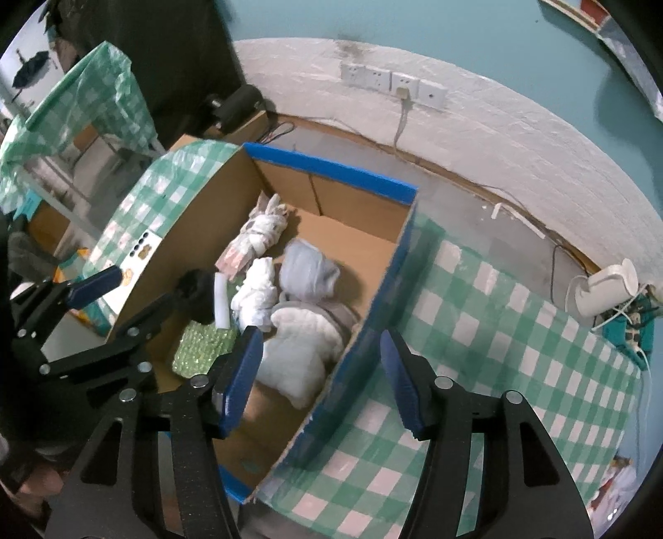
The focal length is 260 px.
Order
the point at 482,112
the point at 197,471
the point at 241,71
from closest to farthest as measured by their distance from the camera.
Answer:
1. the point at 197,471
2. the point at 482,112
3. the point at 241,71

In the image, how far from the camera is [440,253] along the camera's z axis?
0.945 feet

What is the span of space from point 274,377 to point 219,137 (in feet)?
3.24

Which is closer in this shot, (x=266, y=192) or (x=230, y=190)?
(x=230, y=190)

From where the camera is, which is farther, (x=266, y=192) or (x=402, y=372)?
(x=266, y=192)

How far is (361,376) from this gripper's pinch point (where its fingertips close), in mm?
150

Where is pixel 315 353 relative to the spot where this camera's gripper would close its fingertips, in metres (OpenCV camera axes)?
(-0.006, 0.037, 0.085)

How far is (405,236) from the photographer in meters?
0.22

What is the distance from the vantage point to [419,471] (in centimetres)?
21.1

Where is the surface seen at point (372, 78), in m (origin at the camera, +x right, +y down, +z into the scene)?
(0.158, -0.578, 0.609)

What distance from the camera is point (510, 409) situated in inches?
2.18

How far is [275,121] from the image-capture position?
1.00 meters

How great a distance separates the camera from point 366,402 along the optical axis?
0.24 meters

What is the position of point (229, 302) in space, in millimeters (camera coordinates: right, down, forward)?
(-108, 40, 288)

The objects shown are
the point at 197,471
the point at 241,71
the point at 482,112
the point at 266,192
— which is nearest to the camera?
the point at 197,471

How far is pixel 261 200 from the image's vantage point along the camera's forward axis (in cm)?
31.1

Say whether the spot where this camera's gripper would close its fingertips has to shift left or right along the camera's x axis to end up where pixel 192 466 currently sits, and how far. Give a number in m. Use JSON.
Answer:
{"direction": "left", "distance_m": 0.033}

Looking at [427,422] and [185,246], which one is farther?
[185,246]

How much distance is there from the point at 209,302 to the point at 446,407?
0.28 meters

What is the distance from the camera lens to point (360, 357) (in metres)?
0.26

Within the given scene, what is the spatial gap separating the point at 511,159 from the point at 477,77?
0.27 metres

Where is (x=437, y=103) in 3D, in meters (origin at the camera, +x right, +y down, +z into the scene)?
(0.336, -0.470, 0.564)

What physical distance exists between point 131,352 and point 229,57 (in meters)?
1.12

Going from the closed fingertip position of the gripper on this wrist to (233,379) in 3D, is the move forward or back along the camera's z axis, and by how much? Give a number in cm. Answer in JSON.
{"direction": "back", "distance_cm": 5.0}

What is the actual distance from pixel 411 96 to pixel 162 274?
76.0 centimetres

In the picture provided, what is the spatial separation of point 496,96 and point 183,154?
2.496ft

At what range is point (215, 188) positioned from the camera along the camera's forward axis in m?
0.28
